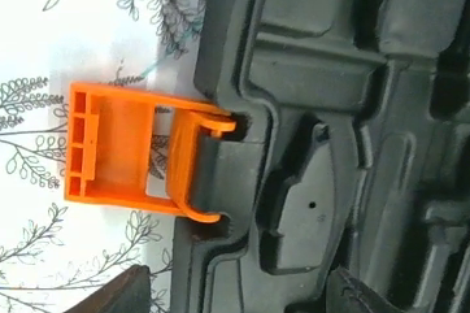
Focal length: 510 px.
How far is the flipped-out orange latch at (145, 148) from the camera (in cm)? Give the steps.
True size ~ 3.6 cm
Edges: (136, 208), (155, 93)
Apparent size = sqrt((155 - 136)**2 + (208 - 93)**2) = 117 px
Distance = focal length * true size / apparent size = 510 * 3.6 / 117 = 15.7 cm
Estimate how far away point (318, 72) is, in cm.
17.5
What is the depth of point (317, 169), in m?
0.177
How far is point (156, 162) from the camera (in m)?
0.172
